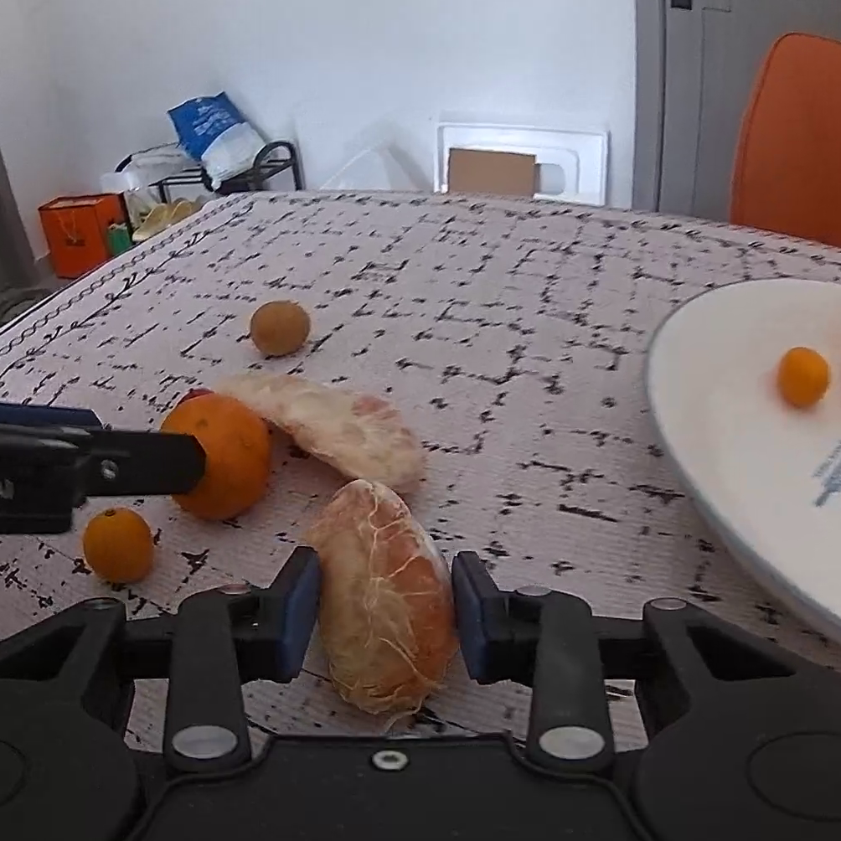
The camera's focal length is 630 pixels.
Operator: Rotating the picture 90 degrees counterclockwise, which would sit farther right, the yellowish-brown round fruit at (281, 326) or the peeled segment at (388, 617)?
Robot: the peeled segment
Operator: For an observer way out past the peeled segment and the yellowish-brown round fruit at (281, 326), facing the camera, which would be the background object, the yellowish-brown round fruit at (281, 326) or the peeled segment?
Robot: the peeled segment
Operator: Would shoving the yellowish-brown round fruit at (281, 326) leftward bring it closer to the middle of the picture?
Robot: no
